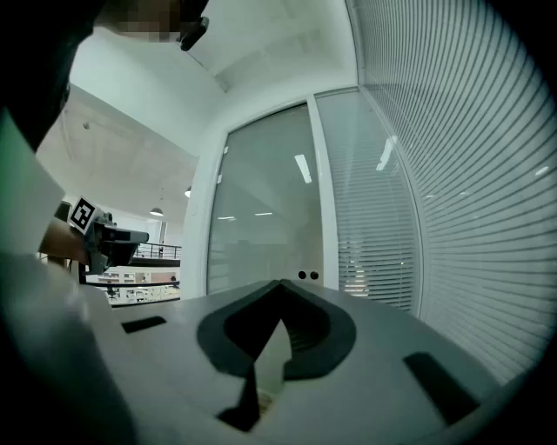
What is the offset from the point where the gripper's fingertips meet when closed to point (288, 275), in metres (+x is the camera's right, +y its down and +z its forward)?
(0.060, 0.270, 0.589)

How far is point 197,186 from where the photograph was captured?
122.4cm

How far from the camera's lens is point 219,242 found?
0.973 m

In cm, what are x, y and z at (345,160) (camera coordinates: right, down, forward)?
(38.0, -33.4, 67.5)

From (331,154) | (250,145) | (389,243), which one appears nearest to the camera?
(389,243)

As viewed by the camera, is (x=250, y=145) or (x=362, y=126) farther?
(x=250, y=145)

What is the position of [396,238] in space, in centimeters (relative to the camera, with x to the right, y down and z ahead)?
(56.0, 9.8, 50.1)

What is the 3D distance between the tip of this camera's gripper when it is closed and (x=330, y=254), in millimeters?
563

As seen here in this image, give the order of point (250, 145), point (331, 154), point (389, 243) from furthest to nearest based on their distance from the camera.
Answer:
point (250, 145) > point (331, 154) > point (389, 243)

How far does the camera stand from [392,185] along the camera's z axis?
54.3cm

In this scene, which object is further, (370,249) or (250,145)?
(250,145)

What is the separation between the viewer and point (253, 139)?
1.080 m

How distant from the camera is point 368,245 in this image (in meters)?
0.554

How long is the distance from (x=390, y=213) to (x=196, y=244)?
138.2cm

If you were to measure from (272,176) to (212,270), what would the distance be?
2.842 ft

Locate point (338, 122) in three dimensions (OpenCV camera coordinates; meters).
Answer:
(0.406, -0.646, 0.730)

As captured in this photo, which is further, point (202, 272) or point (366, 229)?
point (202, 272)

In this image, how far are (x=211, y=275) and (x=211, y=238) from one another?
0.302 m

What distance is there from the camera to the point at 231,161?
1.134 meters

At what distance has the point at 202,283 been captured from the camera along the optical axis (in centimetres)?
92.0

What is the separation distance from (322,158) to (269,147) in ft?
1.550

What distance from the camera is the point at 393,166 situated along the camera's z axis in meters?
0.549

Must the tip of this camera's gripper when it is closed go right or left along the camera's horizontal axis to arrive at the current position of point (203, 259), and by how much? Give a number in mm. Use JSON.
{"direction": "left", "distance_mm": 617}

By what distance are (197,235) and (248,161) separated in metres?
0.782

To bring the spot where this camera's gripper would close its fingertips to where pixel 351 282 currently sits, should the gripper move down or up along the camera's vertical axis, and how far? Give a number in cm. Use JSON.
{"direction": "down", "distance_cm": 25.4}

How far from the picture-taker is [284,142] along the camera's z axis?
0.924 m

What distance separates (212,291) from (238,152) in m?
1.231
